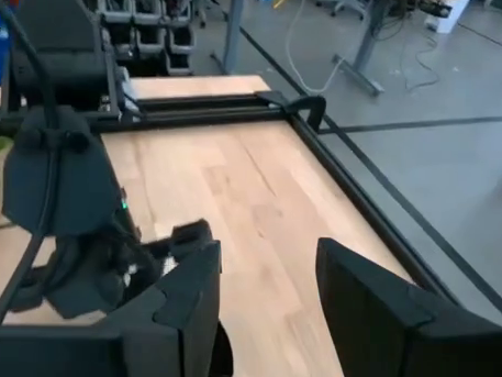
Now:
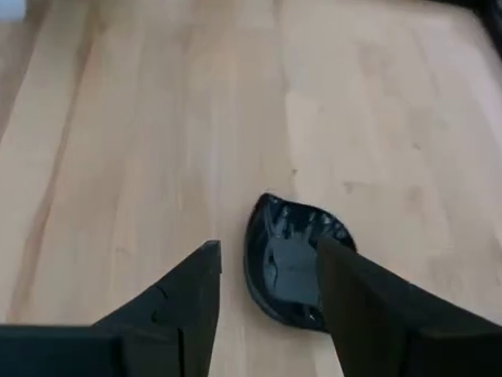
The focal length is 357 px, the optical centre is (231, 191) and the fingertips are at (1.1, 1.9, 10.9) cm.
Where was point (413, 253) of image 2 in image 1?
[272, 317]
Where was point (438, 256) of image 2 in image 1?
[292, 313]
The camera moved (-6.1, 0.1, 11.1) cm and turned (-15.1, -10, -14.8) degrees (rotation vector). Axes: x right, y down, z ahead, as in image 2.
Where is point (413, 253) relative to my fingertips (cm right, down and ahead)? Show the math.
Same point in image 1: (272, 317)
Lens distortion: small
Corrected for the turn = (272, 317) rotated by (15.1, 10, 14.8) degrees = (311, 235)
Disparity in x = 311 - 413 = -102 px
Pixels from centre = 311 - 231 = 80 px
Depth = (focal length * move right - pixels from centre * move ahead) / disparity = (357 * (-6.1) - 80 * 11.1) / (-102) = (-2177.7 - 888) / (-102) = -3065.7 / (-102) = 30.1 cm
Right of the camera ~ 15.5 cm
Down from the camera ~ 5.2 cm
From the fingertips = (right, down, depth) - fingertips = (15.5, 5.2, 30.1) - (1.1, 1.9, 10.9) = (14.4, 3.3, 19.2) cm
If I closed now, would that point be between the fingertips? no
